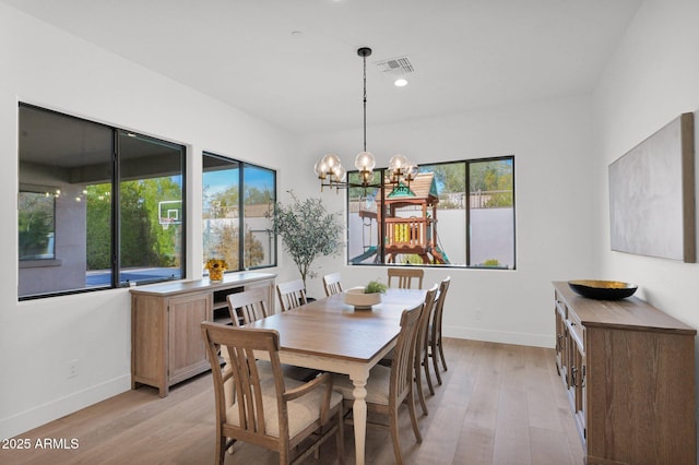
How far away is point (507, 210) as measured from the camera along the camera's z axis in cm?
488

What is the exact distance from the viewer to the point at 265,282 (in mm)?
4516

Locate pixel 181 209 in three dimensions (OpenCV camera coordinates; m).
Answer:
(-1.89, -0.26, 4.17)

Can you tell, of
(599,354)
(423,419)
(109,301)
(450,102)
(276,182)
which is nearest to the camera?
(599,354)

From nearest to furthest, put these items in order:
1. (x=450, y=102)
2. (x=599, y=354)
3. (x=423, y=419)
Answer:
(x=599, y=354)
(x=423, y=419)
(x=450, y=102)

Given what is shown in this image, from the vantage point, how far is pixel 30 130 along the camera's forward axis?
114 inches

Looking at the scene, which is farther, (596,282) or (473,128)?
(473,128)

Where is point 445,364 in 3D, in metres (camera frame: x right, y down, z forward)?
(0.97, 1.34, 3.75)

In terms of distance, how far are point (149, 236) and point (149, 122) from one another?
1.14 meters

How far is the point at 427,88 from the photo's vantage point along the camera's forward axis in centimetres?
416

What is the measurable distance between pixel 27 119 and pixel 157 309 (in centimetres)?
180

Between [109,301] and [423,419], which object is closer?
[423,419]

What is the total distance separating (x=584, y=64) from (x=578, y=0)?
48.2 inches

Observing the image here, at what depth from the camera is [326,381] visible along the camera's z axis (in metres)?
2.03

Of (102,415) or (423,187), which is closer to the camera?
(102,415)

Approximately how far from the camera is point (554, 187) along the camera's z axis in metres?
4.52

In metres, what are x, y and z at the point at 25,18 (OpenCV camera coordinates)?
(-2.40, -1.59, 2.74)

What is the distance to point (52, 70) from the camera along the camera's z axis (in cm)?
292

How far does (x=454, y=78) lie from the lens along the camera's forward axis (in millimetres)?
3881

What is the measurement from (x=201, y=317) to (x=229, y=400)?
1488 millimetres

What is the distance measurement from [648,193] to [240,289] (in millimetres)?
3850

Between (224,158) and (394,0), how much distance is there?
9.85 feet

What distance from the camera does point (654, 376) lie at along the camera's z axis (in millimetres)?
1965
